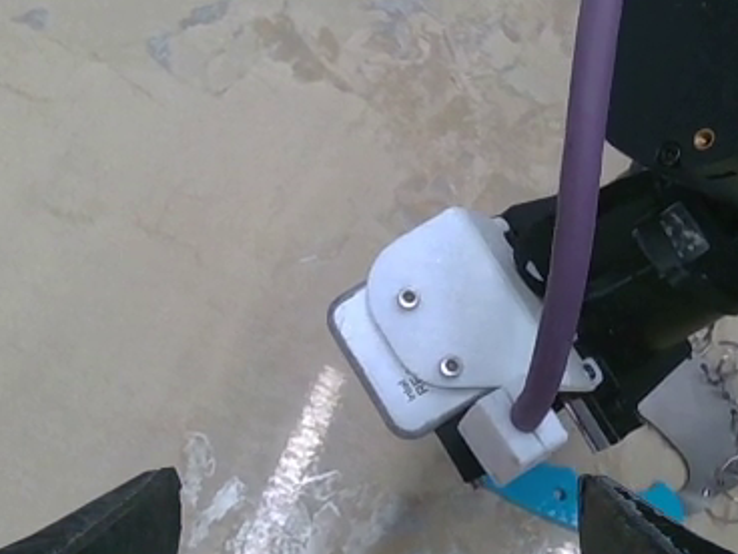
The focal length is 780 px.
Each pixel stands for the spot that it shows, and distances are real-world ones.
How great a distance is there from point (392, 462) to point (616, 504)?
0.234m

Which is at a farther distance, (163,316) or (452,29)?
(452,29)

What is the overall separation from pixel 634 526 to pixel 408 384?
0.088m

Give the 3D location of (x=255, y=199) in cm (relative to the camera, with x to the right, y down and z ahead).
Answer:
(-5.8, -3.9, 41.5)

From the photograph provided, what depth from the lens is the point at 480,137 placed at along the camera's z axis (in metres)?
0.460

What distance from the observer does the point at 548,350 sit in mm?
159

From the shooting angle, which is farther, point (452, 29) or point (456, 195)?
point (452, 29)

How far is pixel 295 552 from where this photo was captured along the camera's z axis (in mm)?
319

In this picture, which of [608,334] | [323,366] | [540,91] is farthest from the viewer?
[540,91]

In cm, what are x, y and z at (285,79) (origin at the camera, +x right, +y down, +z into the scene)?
(-4.7, -11.1, 46.4)

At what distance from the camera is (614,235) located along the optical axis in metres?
0.233

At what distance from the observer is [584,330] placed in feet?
0.775

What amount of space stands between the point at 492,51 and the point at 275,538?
329 mm

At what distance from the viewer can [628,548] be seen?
109 millimetres

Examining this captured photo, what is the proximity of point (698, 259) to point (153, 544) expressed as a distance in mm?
164

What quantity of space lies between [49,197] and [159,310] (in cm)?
8.4

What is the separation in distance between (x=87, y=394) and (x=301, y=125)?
0.189 metres

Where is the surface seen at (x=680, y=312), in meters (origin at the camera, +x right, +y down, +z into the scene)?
(0.094, 0.010, 0.231)

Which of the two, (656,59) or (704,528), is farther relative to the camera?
(704,528)

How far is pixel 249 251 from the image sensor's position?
0.397m

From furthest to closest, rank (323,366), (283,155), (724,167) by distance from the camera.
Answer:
(283,155), (323,366), (724,167)

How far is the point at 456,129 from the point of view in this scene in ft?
1.515

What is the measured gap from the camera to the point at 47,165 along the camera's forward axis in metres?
0.410
